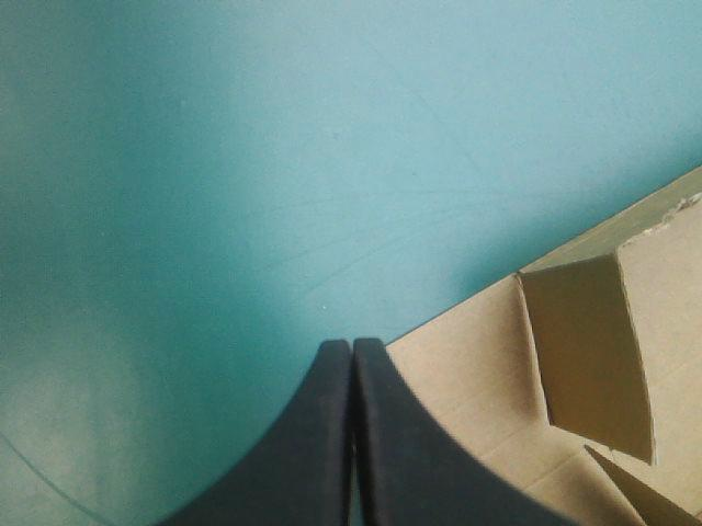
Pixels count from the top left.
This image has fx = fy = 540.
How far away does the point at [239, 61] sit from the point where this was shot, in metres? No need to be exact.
Around 0.33 metres.
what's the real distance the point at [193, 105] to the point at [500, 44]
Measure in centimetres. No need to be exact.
Around 20 centimetres.
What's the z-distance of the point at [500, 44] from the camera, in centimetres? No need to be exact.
Around 35 centimetres.
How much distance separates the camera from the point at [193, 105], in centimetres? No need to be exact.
Around 32 centimetres.
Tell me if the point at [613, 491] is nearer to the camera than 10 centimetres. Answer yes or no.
No.
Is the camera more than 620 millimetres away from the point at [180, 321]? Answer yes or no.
No.
